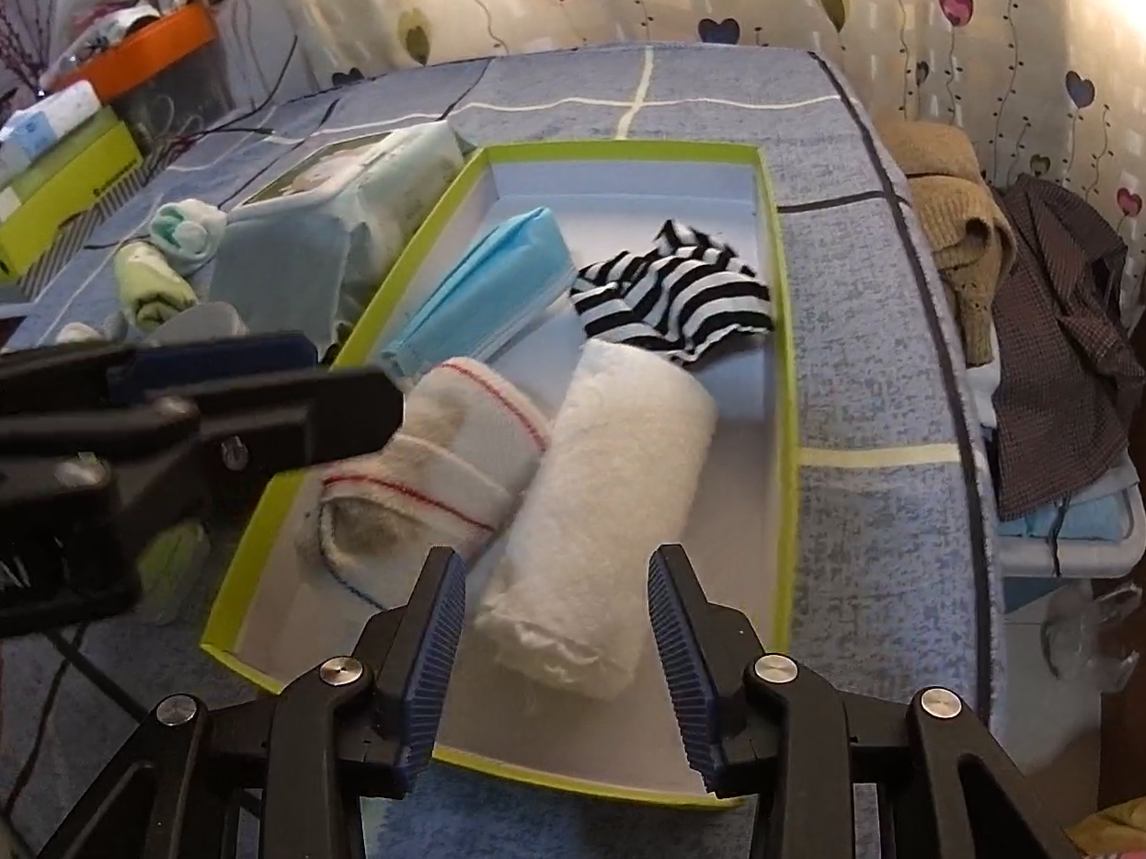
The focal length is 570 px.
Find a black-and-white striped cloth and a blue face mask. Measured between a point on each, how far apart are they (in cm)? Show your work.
Black-and-white striped cloth: pixel (679, 298), depth ~ 19.1 cm
Blue face mask: pixel (515, 269), depth ~ 20.6 cm
Gap in the image plane ~ 5.9 cm
Depth gap = 20.6 - 19.1 = 1.5 cm
Total distance = sqrt(gap in the image plane**2 + depth gap**2) = sqrt(5.9**2 + 1.5**2) = 6.1 cm
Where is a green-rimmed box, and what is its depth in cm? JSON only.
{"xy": [607, 190], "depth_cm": 29.2}
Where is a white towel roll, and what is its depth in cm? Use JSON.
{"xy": [561, 614], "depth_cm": 13.0}
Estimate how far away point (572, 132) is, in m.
0.354
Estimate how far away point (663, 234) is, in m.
0.218
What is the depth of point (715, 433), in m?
0.187
